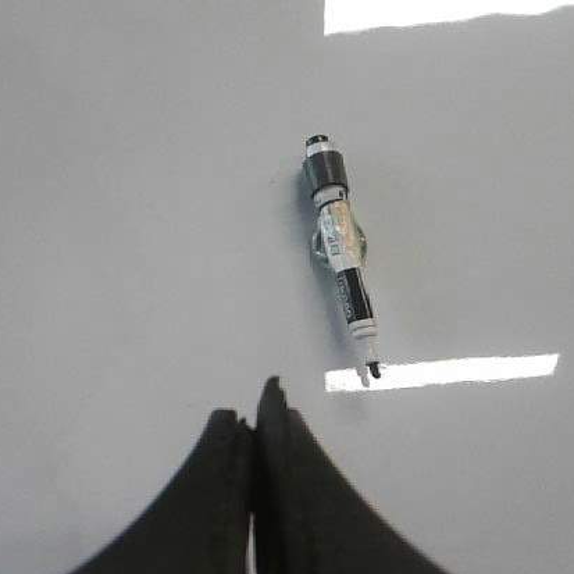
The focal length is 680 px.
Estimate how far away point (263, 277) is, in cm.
38.7
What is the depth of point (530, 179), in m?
0.390
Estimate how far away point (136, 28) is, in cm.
42.6
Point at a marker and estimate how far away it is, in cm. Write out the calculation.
Location: (338, 239)
Opposite edges: (324, 135), (351, 336)
Size in pixels = √((351 − 324)² + (336 − 135)²) = 203 px
Actual size ≈ 11.2 cm
Depth = focal length × actual size / size in pixels = 680 × 11.2 / 203 = 37.5 cm
